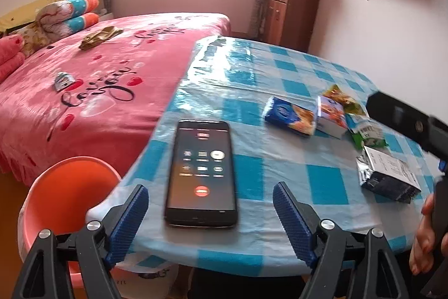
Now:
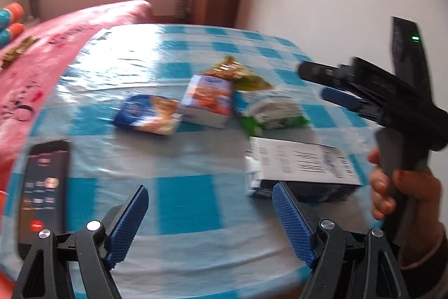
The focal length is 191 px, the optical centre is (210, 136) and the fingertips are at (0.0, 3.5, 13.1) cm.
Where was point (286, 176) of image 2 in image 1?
[387, 172]
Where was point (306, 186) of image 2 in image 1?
[394, 183]
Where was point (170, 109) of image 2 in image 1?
[308, 117]
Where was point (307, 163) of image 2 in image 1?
[394, 168]
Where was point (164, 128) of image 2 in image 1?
[309, 130]
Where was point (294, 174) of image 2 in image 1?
[391, 172]
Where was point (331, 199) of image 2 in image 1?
[401, 199]
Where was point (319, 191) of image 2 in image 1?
[399, 189]
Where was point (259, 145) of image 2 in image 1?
[368, 151]
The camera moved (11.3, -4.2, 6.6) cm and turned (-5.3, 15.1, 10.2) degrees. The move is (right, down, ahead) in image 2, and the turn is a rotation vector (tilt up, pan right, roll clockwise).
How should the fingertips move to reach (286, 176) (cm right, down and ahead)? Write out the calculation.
Same point in image 1: (387, 172)
Lens distortion: noticeable, but triangulation still works here
Corrected for the turn = (387, 172) rotated by (5.3, -15.1, -10.2) degrees = (311, 127)
Parallax in y = 127 - 176 = -49 px
Pixels from centre = 127 - 136 = -9 px
Depth = (focal length * move down - pixels from centre * move ahead) / parallax = (191 * (-4.2) - (-9) * 6.6) / (-49) = (-802.2 - (-59.4)) / (-49) = -742.8 / (-49) = 15.2 cm
Right of the camera: about 6.5 cm
Down from the camera: about 3.4 cm
From the fingertips = (right, down, depth) - fingertips = (6.5, 3.4, 15.2) - (0.0, 3.5, 13.1) = (6.5, -0.1, 2.1) cm
Between the fingers? no
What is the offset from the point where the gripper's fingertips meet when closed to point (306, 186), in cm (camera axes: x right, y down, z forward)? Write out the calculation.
Same point in image 1: (394, 183)
Lens distortion: noticeable, but triangulation still works here
Corrected for the turn = (394, 183) rotated by (5.3, -15.1, -10.2) degrees = (317, 135)
Parallax in y = 135 - 186 = -51 px
Pixels from centre = 135 - 136 = -1 px
Depth = (focal length * move down - pixels from centre * move ahead) / parallax = (191 * (-4.2) - (-1) * 6.6) / (-51) = (-802.2 - (-6.6)) / (-51) = -795.6 / (-51) = 15.6 cm
Right of the camera: about 8.9 cm
Down from the camera: about 4.6 cm
From the fingertips = (right, down, depth) - fingertips = (8.9, 4.6, 15.6) - (0.0, 3.5, 13.1) = (8.9, 1.1, 2.5) cm
Between the fingers? no
